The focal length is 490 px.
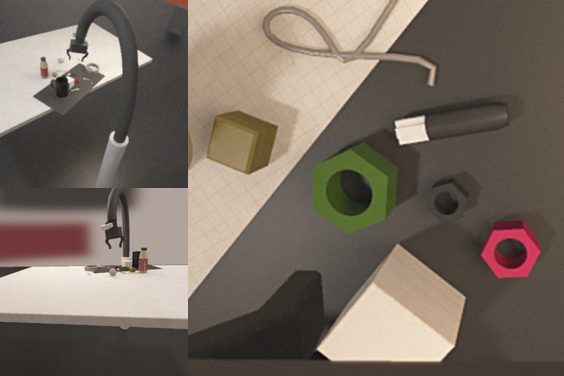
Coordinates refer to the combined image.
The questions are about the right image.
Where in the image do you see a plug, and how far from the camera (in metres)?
[453,122], 0.231 metres

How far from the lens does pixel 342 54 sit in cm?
24.7

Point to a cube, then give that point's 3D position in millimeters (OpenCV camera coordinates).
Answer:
(241, 142), at (-66, -23, 253)

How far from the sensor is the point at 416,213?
0.861 feet

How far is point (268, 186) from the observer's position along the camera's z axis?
0.283 metres

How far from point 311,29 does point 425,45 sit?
0.193ft

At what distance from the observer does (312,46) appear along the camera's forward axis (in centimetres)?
25.4

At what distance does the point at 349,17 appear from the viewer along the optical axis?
24.5cm

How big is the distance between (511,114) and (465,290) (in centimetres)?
10.0

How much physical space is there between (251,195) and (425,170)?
10.2 cm

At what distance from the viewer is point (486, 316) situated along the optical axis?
267 millimetres

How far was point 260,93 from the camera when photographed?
26.9cm

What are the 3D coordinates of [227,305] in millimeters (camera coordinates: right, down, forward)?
(-89, 71, 313)

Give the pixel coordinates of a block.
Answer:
(397,315)

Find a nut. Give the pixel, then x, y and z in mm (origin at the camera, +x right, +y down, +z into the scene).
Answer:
[508, 264], at (69, 40, 247)

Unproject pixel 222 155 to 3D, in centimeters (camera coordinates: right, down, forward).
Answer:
(-7.6, -1.6, 25.8)

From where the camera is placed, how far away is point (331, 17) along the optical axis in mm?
248
